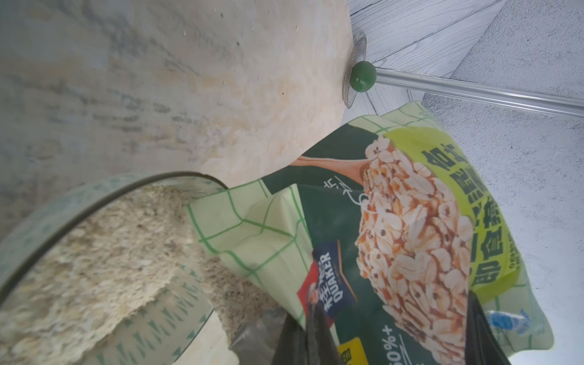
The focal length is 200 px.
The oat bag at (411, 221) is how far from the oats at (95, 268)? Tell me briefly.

6.0 inches or so.

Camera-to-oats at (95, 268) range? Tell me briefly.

Roughly 3.4 inches.

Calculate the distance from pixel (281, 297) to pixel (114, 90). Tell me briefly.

Roughly 5.1 inches in a straight line.

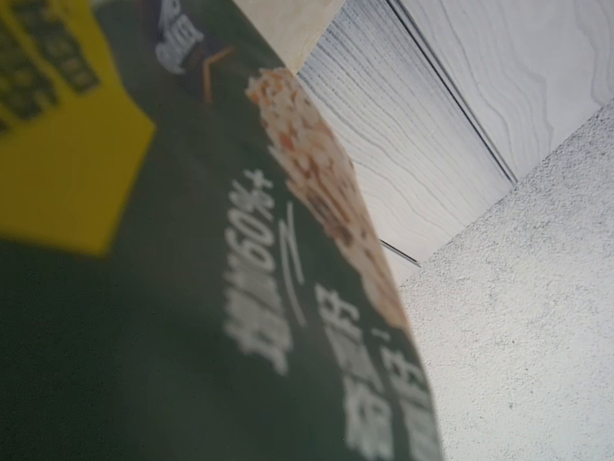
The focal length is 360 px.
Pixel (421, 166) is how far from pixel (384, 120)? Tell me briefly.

2.6 inches or so.

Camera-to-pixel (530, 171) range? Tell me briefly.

Roughly 16.4 inches.

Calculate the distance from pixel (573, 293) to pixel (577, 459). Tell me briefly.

Roughly 7.3 inches in a straight line.

